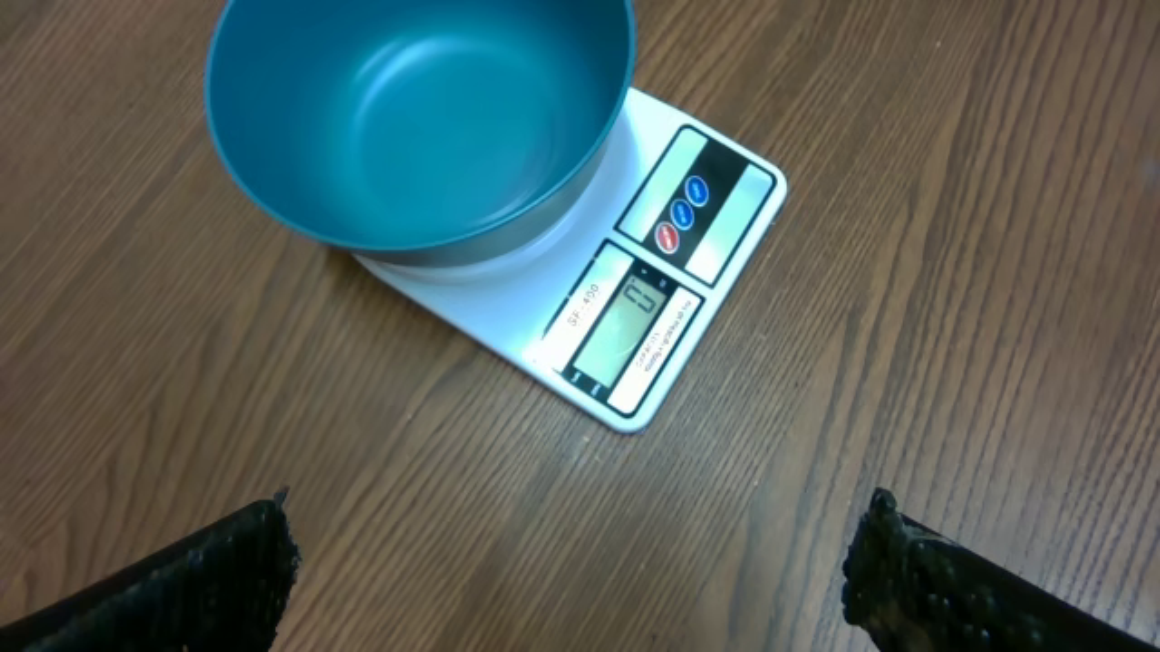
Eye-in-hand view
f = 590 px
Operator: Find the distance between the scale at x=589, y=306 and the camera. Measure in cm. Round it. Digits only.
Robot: 28
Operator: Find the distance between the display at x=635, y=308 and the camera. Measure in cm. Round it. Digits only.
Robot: 28
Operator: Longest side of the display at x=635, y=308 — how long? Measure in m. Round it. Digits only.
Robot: 0.05
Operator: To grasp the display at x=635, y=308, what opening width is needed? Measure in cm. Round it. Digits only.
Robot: 2
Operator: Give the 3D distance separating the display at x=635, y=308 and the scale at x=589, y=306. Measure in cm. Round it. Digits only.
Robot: 2
